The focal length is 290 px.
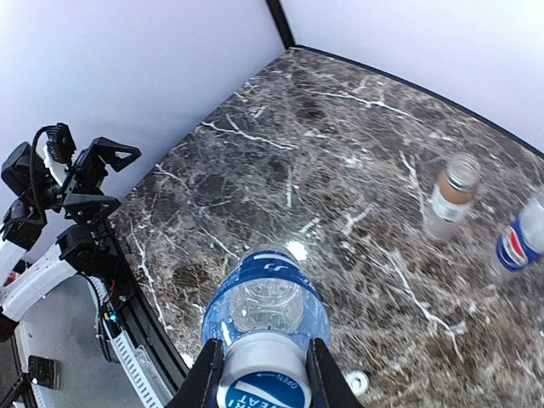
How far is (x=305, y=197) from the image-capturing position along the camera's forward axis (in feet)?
1.669

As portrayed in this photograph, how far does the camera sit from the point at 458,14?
0.349 meters

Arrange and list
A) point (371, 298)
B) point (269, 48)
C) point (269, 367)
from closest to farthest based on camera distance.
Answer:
1. point (269, 367)
2. point (371, 298)
3. point (269, 48)

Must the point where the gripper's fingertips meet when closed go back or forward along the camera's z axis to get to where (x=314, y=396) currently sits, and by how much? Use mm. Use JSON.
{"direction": "back", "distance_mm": 23}

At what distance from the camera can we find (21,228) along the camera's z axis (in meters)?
0.358

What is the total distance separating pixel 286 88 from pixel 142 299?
57.5 centimetres

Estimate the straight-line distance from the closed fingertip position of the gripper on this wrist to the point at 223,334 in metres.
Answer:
0.020

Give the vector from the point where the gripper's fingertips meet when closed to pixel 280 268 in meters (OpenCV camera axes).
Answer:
(0.008, -0.021, 0.045)

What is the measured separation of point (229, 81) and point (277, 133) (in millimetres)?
278

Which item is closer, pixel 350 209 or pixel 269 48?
pixel 350 209

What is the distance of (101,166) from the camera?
0.422 metres

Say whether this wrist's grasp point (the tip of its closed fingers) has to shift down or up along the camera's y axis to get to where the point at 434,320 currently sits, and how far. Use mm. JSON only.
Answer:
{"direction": "down", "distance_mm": 111}

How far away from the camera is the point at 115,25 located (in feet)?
1.595

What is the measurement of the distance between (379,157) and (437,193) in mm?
193

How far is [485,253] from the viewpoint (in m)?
0.350

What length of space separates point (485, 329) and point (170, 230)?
1.943ft

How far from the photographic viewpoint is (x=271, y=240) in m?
0.490

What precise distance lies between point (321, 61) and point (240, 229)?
0.484m

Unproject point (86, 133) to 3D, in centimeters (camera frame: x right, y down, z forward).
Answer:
(-41.6, -16.8, 58.1)

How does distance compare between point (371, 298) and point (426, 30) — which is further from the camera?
point (426, 30)

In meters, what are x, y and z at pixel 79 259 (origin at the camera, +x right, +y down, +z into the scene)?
(-0.348, 0.103, 0.467)

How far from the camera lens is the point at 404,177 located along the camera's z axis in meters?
0.459

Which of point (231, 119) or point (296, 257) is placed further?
point (231, 119)

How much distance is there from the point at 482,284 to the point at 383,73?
50.8 centimetres

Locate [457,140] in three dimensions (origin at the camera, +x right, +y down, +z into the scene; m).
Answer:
(0.361, -0.119, 0.451)

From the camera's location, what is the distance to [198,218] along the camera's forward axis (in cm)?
57.0

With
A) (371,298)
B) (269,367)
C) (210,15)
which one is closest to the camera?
(269,367)
